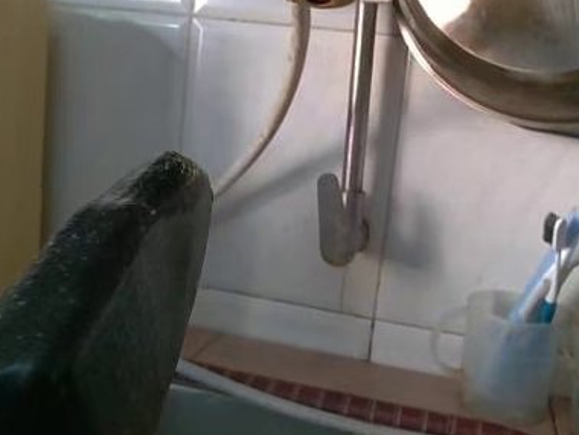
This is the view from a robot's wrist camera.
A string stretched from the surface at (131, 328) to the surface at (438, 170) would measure 442 millimetres.
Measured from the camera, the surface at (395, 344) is 525 millimetres away.
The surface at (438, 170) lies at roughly 489 millimetres from the camera.
